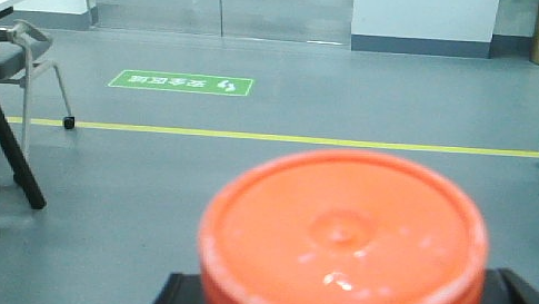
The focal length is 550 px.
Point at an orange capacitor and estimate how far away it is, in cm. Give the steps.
Pixel: (342, 287)
Opposite edges: (205, 296), (480, 296)
Apparent size = 480 - 205 = 275 px
Actual size ≈ 3.9 cm
Distance from the camera = focal length * actual size / apparent size = 550 * 3.9 / 275 = 7.8 cm
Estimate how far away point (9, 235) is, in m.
1.81
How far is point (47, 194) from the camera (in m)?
2.05
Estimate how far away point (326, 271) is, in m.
0.08
